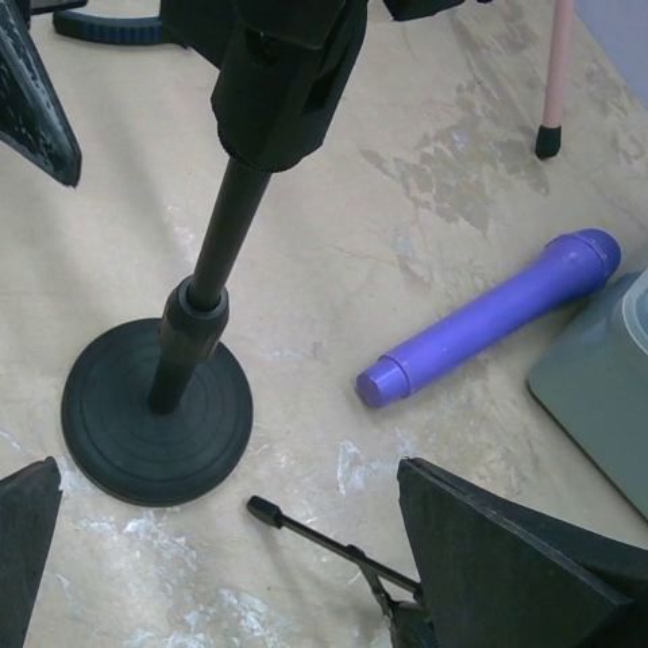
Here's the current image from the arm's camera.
Input: how much do we shift the wrist sideways to center the fingers on the round-base support
In cm, please.
Output: Left by 4.2 centimetres.
Input: How far does the arm still need to advance before the fingertips are even with the round-base support, in cm?
Output: 10.7 centimetres.
